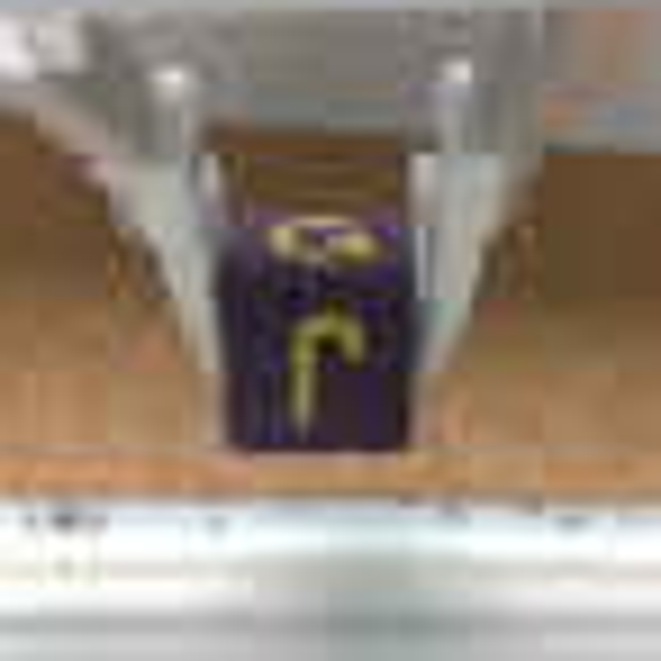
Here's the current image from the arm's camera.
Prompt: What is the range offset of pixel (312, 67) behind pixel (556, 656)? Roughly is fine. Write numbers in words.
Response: ten inches

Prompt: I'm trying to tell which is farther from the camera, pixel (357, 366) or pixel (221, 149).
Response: pixel (221, 149)

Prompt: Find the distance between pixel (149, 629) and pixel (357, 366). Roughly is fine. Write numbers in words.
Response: three inches

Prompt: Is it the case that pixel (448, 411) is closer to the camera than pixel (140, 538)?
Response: no

